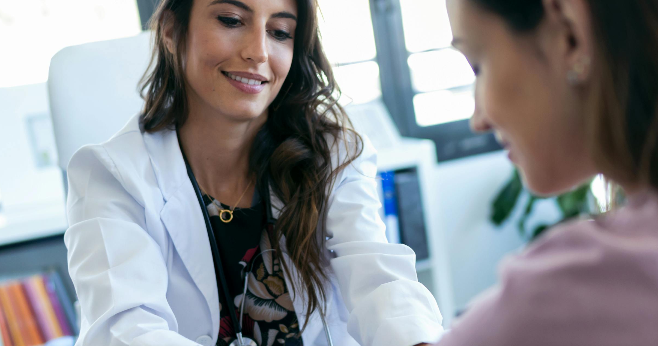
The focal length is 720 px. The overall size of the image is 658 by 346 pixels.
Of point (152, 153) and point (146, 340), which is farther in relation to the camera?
point (152, 153)

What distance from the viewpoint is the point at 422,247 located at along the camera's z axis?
2.57m

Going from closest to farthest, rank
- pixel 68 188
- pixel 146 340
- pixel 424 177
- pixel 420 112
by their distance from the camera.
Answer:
pixel 146 340 → pixel 68 188 → pixel 424 177 → pixel 420 112

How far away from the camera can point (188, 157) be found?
144cm

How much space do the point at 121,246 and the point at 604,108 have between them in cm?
89

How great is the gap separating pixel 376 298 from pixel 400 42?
207 cm

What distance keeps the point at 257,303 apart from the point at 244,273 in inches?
2.5

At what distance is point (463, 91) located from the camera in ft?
10.7

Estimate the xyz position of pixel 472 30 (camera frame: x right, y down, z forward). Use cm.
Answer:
(13, -13, 64)

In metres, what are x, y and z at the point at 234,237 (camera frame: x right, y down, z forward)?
(-0.18, 0.12, 1.38)

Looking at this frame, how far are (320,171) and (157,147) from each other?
12.3 inches

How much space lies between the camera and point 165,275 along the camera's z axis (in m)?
1.25

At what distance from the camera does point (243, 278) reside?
136 centimetres

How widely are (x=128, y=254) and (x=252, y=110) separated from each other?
14.6 inches

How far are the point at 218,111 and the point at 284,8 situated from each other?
0.24 metres

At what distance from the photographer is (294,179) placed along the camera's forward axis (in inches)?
55.9

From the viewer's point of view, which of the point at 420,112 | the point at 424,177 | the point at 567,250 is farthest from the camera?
the point at 420,112

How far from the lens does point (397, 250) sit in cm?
128

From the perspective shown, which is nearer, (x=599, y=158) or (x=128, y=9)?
(x=599, y=158)

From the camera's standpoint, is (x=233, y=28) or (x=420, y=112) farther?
(x=420, y=112)

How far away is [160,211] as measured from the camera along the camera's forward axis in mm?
1320

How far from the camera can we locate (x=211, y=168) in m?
1.46

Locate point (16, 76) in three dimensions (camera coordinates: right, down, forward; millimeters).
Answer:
(-1136, -352, 2704)
